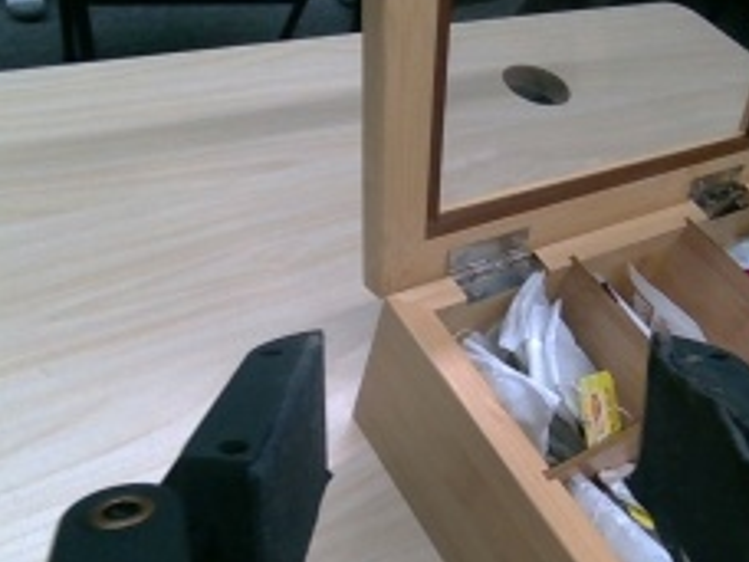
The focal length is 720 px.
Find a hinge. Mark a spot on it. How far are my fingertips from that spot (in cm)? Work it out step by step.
Where the fingertips would meet: at (487, 402), depth ≈ 11.4 cm
Hinge: at (491, 264), depth ≈ 26.3 cm
Ahead = object depth − fingertip depth = 26.3 − 11.4 = 14.9 cm
Right of the fingertips ≈ 1.4 cm
Down from the fingertips ≈ -4.1 cm
Straight-line distance = √(ahead² + right² + down²) = √(14.9² + 1.4² + (-4.1)²) = 15.5 cm
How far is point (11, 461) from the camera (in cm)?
25.3
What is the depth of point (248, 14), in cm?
163.1
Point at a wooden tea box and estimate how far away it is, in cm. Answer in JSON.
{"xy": [569, 119], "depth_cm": 26.8}
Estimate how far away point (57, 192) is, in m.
0.336
